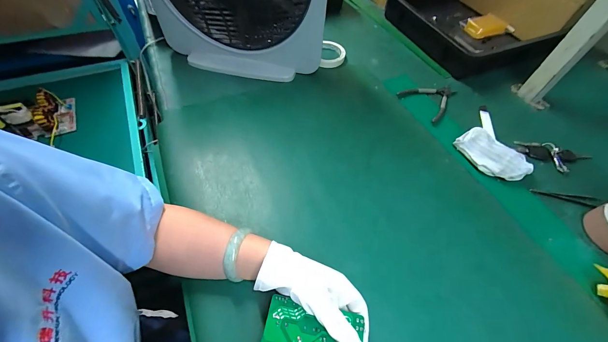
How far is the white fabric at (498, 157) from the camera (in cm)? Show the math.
Edges: (460, 135), (524, 177)
Actual span ~ 14.5 cm
Span in the image = sqrt((524 - 460)**2 + (177 - 135)**2) = 77 px
Focal length ~ 270 px
Distance = focal length * actual span / span in the image = 270 * 14.5 / 77 = 50.8 cm
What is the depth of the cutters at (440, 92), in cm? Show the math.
Edges: (399, 91), (438, 121)
Actual span ~ 11.5 cm
Span in the image = sqrt((438 - 399)**2 + (121 - 91)**2) = 49 px
Distance = focal length * actual span / span in the image = 270 * 11.5 / 49 = 63.4 cm
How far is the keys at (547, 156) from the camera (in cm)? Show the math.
Edges: (513, 142), (590, 158)
Actual span ~ 15.8 cm
Span in the image = sqrt((590 - 513)**2 + (158 - 142)**2) = 79 px
Distance = focal length * actual span / span in the image = 270 * 15.8 / 79 = 54.0 cm
